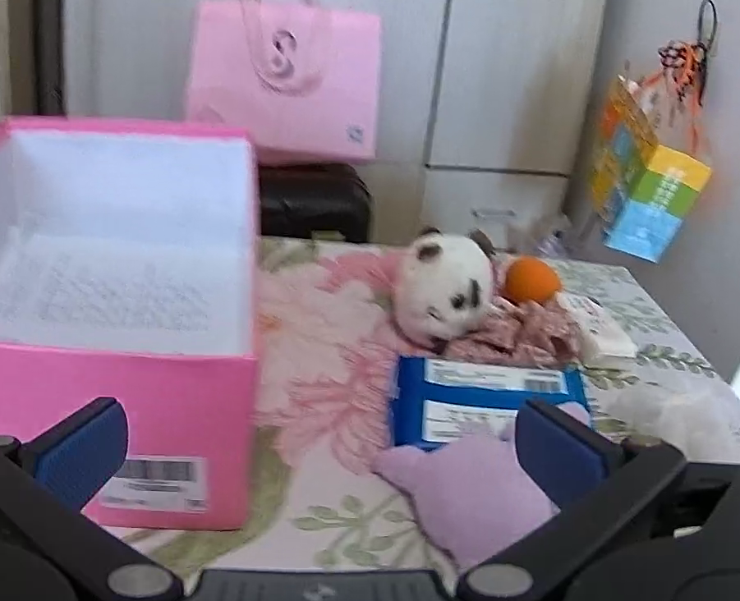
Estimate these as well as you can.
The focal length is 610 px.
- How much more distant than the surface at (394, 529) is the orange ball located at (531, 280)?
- 195 millimeters more distance.
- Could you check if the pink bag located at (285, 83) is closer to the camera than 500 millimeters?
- Nope
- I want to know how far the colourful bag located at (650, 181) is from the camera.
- The camera is 840 millimeters from the colourful bag located at (650, 181).
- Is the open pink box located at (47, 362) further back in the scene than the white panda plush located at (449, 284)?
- Nope
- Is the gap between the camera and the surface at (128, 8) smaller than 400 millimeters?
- Nope
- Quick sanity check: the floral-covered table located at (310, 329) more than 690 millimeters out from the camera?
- Nope
